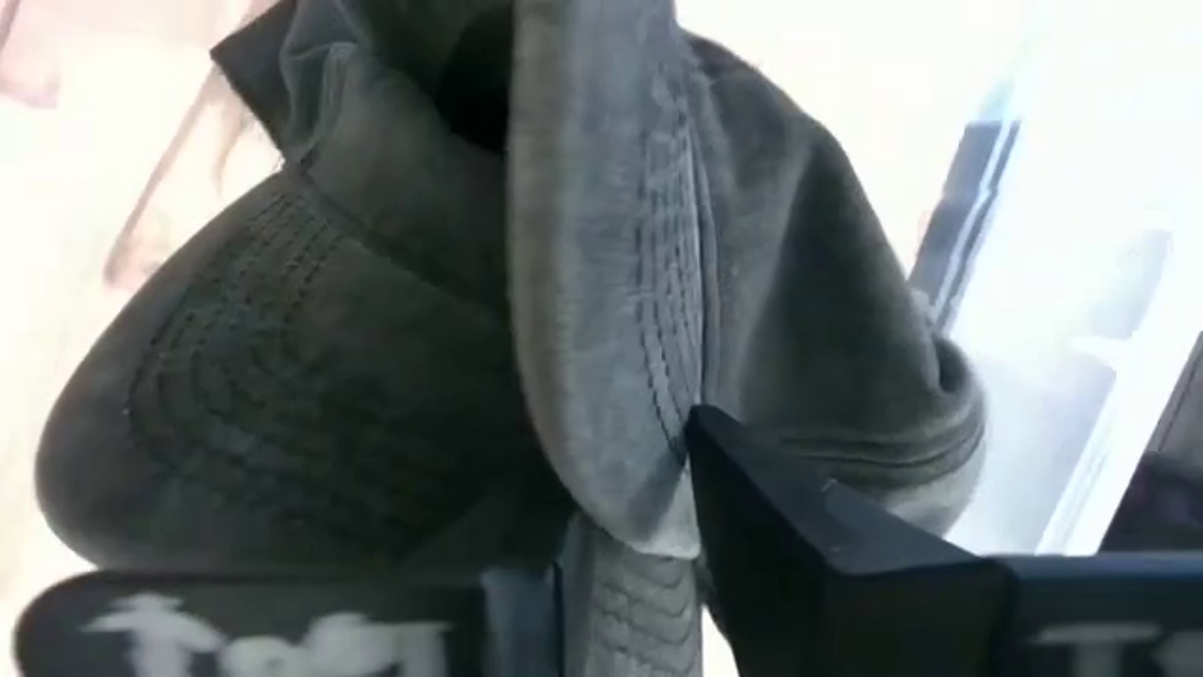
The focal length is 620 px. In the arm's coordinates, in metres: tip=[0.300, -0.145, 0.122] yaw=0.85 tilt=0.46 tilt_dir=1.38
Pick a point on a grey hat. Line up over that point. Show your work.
Grey hat: at (621, 407)
Where the gripper would land: (657, 443)
Error right in the picture ≈ -0.013 m
Error up in the picture ≈ 0.010 m
Picture right, in the arm's axes = (cos(yaw), sin(yaw)) = (cos(0.85), sin(0.85)) = (0.660, 0.751)
Picture up, in the arm's axes = (-sin(yaw), cos(yaw)) = (-0.751, 0.660)
Move = error right × picture right + error up × picture up = -0.013 × (0.660, 0.751) + 0.010 × (-0.751, 0.660) = (-0.016, -0.003) m
Target = tip + move = (0.300, -0.145) + (-0.016, -0.003) = (0.284, -0.148) m
Length of the move = √((-0.016)² + (-0.003)²) = 0.016 m
Lined up before the move (within 0.02 m)? 0.016 < 0.02, so yes
